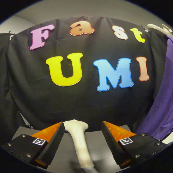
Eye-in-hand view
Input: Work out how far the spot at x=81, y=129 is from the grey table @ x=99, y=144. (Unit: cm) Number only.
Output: 9.9
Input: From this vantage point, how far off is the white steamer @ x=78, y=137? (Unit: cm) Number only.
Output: 20.2
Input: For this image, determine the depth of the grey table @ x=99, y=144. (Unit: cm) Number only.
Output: 20.3
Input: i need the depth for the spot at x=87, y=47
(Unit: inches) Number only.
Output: 22.9
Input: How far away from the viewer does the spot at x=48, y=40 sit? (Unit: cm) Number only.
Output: 52.1
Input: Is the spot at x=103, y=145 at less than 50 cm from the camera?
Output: Yes
